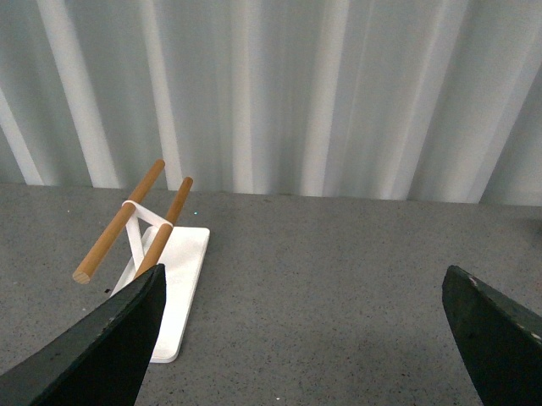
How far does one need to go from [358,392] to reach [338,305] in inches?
4.66

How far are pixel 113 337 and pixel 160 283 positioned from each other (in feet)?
0.081

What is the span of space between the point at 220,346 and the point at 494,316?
1.181 feet

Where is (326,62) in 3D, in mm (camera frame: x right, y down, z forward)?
(93, -243, 560)

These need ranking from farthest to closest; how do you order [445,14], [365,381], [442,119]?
[442,119] → [445,14] → [365,381]

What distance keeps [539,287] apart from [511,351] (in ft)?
1.832

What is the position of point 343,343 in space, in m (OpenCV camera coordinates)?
(0.087, 0.163, 0.404)

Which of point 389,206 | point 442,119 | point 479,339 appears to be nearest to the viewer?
point 479,339

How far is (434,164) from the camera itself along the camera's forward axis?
67.8 cm

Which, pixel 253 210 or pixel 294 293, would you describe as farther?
pixel 253 210

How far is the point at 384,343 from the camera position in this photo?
406 millimetres

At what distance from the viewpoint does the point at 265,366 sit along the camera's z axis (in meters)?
0.374

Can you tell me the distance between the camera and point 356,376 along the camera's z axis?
368 millimetres

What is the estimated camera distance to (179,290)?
0.463 meters

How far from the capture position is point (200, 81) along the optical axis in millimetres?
599

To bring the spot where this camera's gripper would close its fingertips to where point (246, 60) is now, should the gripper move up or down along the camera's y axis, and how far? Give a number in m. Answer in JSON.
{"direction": "up", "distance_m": 0.266}

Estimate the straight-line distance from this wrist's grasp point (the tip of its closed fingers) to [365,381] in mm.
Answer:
325

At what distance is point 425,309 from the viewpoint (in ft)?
1.491

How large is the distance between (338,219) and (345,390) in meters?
0.336

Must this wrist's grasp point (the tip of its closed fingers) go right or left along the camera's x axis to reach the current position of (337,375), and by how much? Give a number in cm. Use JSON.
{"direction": "right", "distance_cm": 6.4}

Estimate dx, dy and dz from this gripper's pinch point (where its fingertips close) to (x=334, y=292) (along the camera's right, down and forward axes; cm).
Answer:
(8.0, 9.7, 37.2)

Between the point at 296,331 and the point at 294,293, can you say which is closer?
the point at 296,331

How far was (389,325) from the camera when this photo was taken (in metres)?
0.430

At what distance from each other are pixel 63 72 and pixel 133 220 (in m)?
0.343

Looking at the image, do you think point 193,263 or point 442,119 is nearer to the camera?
point 193,263

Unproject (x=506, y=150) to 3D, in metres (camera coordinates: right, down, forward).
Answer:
(0.461, -0.112, 0.656)

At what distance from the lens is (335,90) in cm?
58.0
